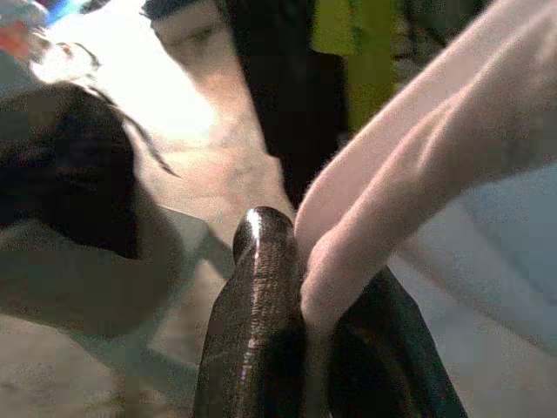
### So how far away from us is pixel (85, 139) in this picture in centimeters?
about 37 cm

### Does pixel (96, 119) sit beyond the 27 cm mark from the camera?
yes

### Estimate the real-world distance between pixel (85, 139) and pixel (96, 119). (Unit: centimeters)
about 3 cm

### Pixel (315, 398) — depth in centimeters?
about 6 cm

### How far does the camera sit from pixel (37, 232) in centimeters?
about 34 cm

